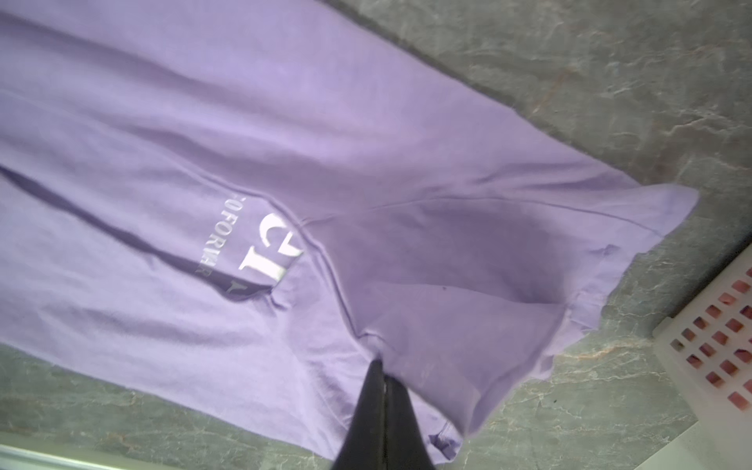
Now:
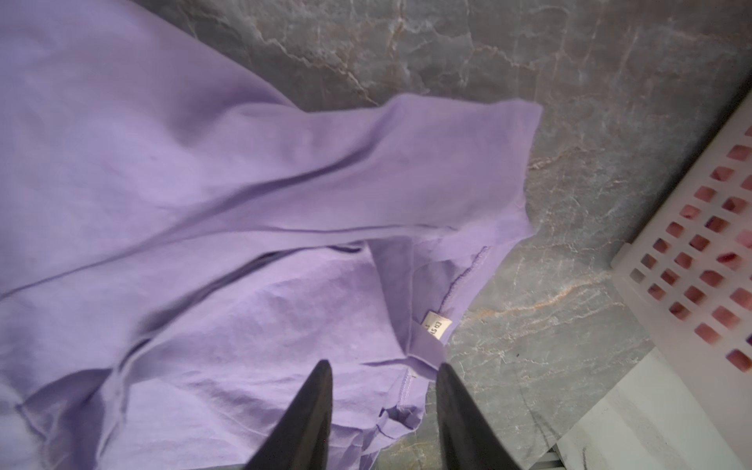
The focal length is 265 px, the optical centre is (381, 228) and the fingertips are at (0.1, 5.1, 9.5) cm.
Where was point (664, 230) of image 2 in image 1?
[703, 310]
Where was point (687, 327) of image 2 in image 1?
[722, 394]
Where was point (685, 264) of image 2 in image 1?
[721, 341]
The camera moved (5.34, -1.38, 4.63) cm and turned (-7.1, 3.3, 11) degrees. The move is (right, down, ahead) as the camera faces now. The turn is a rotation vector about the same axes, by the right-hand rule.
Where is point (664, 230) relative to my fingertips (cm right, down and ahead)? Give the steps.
Match in image 1: (703, 310)
Lens distortion: small, but non-square pixels can throw off triangulation
Estimated depth ~ 15.3 cm
Right of the camera = (x - centre x) * depth / focal length = (664 - 381) * 15.3 / 265 = 16.3 cm
Down from the camera = (y - centre y) * depth / focal length = (230 - 228) * 15.3 / 265 = 0.1 cm
From the fingertips = (right, down, depth) - fingertips = (16.3, 0.1, 15.3) - (0.1, 5.1, 9.5) = (16.2, -5.0, 5.8) cm
Between the fingers? no
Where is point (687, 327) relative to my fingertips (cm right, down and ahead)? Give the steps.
Match in image 1: (722, 394)
Lens distortion: small, but non-square pixels can throw off triangulation
Estimated depth ~ 13.3 cm
Right of the camera ~ 15.4 cm
Down from the camera ~ 4.7 cm
From the fingertips = (right, down, depth) - fingertips = (15.4, 4.7, 13.3) - (0.1, 5.1, 9.5) = (15.3, -0.4, 3.8) cm
Between the fingers? no
